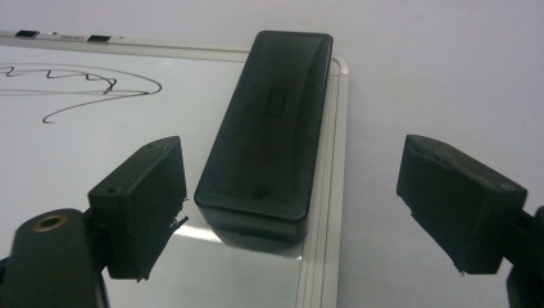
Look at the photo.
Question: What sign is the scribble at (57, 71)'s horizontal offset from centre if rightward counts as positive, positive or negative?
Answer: Negative

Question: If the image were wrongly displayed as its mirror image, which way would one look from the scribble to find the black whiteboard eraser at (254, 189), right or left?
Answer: Left

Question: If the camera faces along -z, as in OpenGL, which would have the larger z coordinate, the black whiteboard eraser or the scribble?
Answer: The black whiteboard eraser

